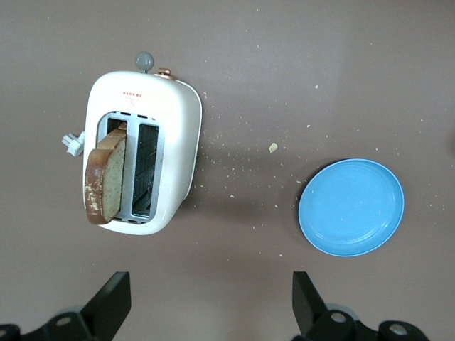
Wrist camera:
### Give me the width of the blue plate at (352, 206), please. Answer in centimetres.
20.0 cm

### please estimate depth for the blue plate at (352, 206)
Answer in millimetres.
535 mm

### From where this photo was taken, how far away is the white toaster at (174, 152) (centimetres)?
36.1 cm

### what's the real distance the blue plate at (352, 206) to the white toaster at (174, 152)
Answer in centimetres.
36.8 cm

